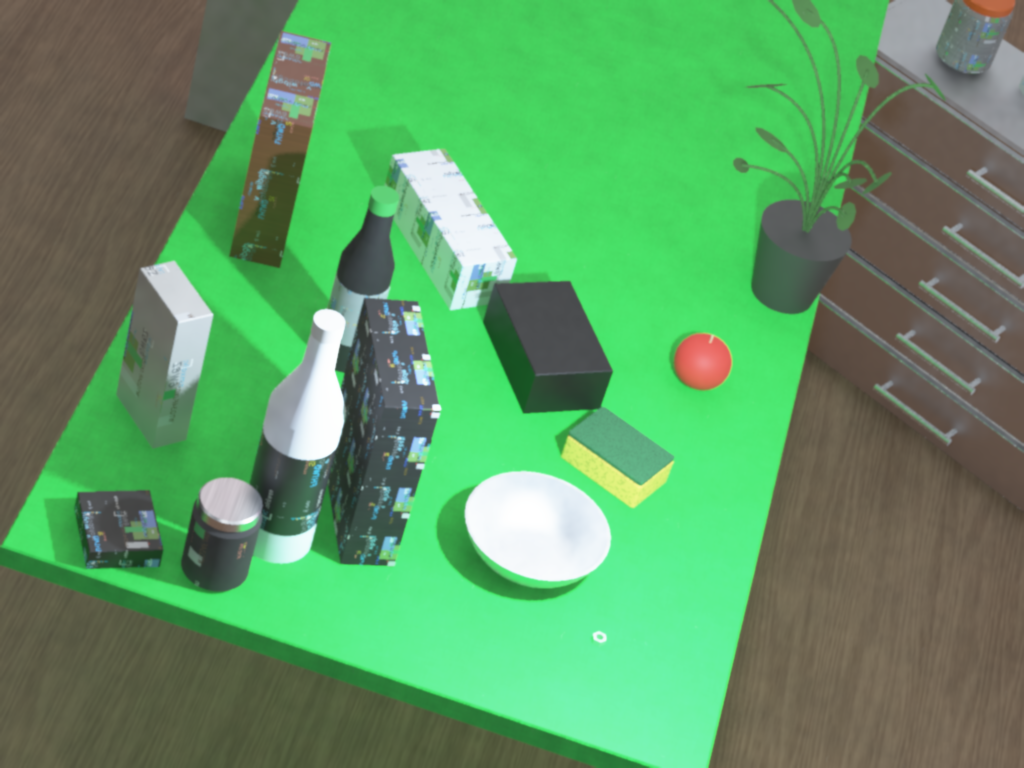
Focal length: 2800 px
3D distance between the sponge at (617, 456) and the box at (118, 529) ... 0.56 meters
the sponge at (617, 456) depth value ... 3.02 meters
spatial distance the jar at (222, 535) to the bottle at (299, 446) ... 0.12 meters
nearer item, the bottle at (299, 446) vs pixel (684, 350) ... The bottle at (299, 446)
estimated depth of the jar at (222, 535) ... 2.74 meters
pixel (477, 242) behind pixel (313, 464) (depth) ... 0.43 meters
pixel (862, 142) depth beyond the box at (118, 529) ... 1.41 meters
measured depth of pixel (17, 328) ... 4.07 meters
